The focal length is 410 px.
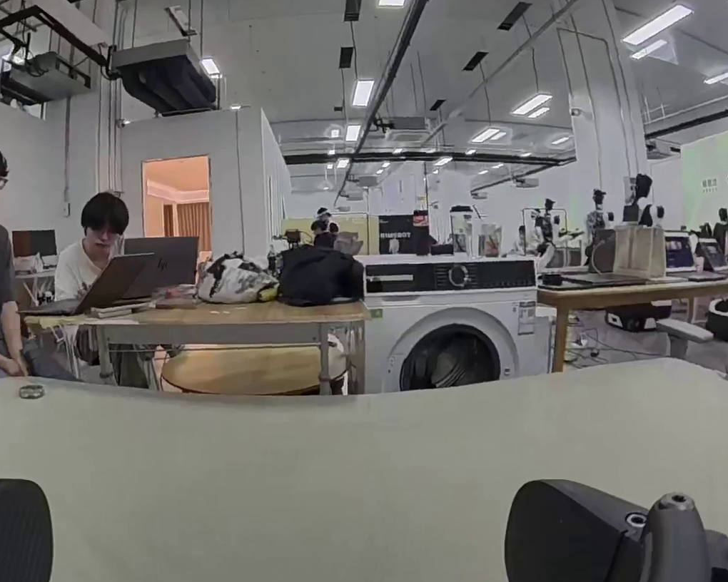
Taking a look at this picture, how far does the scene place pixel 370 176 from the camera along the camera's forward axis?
7.896 m

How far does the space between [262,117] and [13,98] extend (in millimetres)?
3834

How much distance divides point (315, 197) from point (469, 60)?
4440 mm

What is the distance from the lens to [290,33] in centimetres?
647.7

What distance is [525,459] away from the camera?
58.8 cm

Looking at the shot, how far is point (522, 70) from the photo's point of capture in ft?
22.783

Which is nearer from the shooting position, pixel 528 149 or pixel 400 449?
pixel 400 449

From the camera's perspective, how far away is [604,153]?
18.427ft

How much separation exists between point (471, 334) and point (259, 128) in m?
5.567

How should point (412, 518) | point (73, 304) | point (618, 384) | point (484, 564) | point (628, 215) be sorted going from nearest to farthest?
point (484, 564) < point (412, 518) < point (618, 384) < point (73, 304) < point (628, 215)

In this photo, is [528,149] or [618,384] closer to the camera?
[618,384]

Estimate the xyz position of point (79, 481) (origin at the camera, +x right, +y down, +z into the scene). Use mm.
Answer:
(-390, 282, 439)

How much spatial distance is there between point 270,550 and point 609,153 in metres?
7.031

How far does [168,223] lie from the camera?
19.643 feet

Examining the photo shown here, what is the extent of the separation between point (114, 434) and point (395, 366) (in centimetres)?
85.2

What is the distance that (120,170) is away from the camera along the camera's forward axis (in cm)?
530.9

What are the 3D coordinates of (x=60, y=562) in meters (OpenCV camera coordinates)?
(-0.299, 0.297, 0.280)

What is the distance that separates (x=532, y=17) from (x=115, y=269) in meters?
8.316

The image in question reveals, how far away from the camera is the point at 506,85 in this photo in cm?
736.9

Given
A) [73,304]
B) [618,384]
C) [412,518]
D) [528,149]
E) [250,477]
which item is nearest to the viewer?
[412,518]

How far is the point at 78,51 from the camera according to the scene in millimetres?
4163

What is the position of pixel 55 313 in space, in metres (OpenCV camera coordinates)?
(-0.858, 0.069, 0.912)
